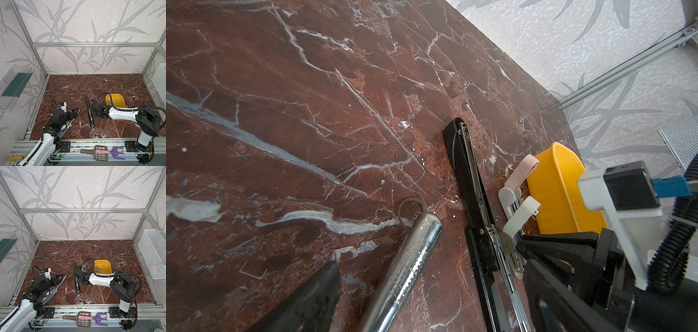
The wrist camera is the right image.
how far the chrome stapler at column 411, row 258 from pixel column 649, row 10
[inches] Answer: 34.1 inches.
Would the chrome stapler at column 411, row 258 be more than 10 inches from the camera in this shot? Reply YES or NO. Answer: NO.
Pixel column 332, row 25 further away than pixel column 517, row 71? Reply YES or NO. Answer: NO.
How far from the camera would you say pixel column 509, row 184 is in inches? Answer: 11.2 inches.
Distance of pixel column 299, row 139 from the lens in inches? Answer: 6.3 inches.
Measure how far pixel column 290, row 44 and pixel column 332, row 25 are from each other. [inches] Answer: 2.4 inches.
